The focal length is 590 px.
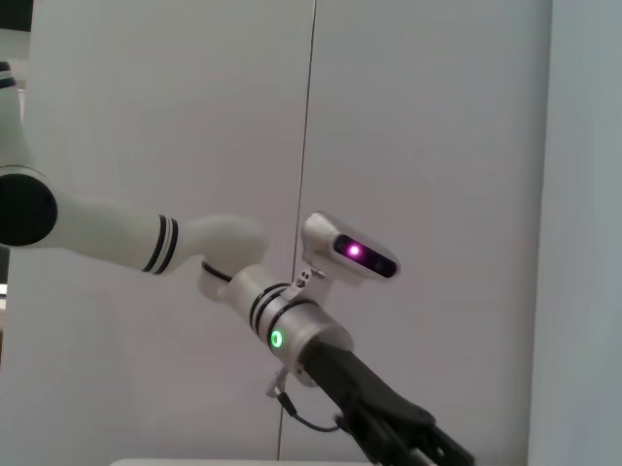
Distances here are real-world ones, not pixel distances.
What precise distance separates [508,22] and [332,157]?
33.5cm

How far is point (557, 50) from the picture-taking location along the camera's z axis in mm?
865

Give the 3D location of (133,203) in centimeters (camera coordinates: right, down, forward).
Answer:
(-25.7, -4.5, 82.7)

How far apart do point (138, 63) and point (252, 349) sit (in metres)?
0.43

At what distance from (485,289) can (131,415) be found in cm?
53.6

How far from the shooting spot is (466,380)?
0.87 m

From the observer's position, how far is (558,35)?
86.4 centimetres

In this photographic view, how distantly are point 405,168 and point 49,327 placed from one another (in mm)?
548

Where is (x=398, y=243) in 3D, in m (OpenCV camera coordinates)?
(0.120, 0.012, 0.866)

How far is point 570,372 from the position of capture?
77.6 cm

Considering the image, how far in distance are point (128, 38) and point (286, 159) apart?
10.83 inches

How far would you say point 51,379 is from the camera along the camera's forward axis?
80.9 centimetres

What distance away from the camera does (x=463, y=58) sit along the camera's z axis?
2.887 feet

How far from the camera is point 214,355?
0.83 meters

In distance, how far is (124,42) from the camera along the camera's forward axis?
0.83 meters

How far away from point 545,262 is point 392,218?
225 millimetres

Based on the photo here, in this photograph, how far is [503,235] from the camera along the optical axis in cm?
88.1

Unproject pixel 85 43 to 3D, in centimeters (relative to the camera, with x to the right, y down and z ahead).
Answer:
(-32.2, -26.6, 82.3)
